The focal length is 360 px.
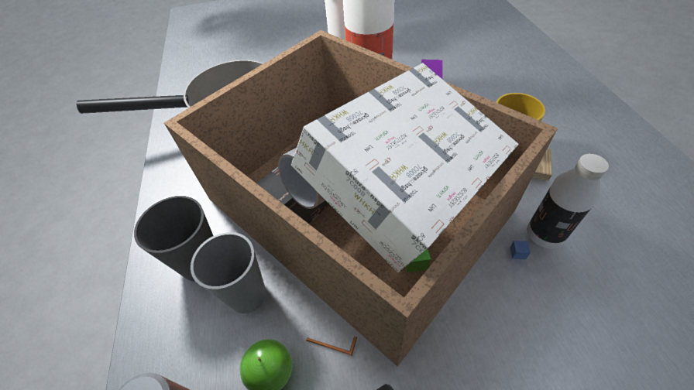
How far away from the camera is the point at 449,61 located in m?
0.826

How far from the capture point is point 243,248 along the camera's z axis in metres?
0.461

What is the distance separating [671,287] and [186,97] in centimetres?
79.1

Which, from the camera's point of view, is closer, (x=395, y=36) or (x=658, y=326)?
(x=658, y=326)

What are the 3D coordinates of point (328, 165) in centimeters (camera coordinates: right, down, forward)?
(-1.8, -2.7, 33.6)

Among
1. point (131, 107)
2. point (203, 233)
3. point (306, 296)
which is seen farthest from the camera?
point (131, 107)

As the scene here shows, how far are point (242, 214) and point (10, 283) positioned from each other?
1.330 metres

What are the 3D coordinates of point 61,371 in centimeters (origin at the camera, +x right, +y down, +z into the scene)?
(-85.3, 52.9, 108.0)

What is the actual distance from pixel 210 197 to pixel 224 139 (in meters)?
0.105

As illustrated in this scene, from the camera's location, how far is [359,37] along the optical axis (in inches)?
24.82

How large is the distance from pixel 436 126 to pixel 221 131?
0.327 m

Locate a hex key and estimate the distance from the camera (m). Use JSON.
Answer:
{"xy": [334, 347], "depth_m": 0.451}

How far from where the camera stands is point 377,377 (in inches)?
16.97

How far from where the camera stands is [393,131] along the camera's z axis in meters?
0.368

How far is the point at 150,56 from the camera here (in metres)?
2.181

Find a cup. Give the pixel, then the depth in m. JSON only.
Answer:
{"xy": [227, 267], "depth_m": 0.483}

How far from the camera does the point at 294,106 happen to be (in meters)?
0.640

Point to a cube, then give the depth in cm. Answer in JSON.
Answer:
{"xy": [520, 250], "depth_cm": 50.1}

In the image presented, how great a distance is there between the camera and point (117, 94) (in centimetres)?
195.7

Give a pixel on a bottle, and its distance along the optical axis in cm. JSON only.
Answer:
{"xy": [567, 202], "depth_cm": 44.5}

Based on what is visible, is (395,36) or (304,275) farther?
(395,36)
